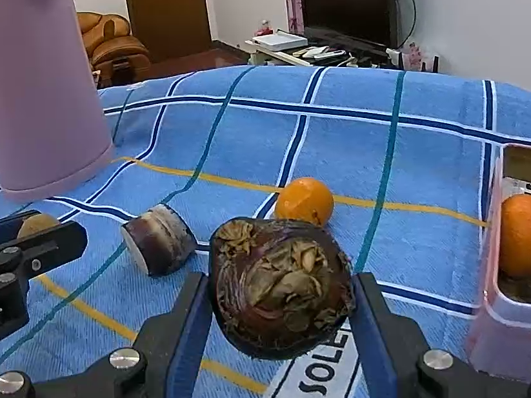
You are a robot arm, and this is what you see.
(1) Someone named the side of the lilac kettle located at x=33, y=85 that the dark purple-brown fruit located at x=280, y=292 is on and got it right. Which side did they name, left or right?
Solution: right
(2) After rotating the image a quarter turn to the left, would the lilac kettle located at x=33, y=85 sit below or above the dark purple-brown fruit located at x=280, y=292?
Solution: below
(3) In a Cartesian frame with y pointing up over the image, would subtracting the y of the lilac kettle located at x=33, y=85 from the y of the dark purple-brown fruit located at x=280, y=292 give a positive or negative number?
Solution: negative
